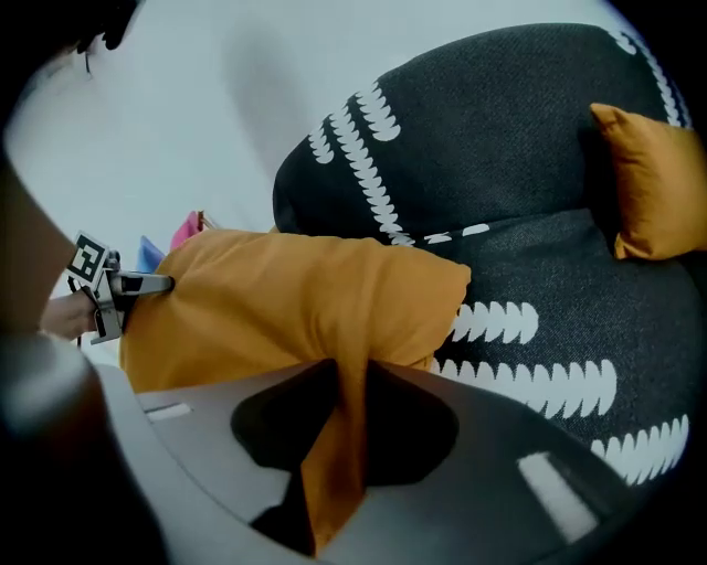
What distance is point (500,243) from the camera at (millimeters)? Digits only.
189
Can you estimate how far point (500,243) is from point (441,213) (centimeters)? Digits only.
10.7
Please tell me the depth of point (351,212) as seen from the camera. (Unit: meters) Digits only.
0.334
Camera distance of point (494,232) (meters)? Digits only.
0.209
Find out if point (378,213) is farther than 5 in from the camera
Yes.
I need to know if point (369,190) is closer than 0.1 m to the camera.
No.
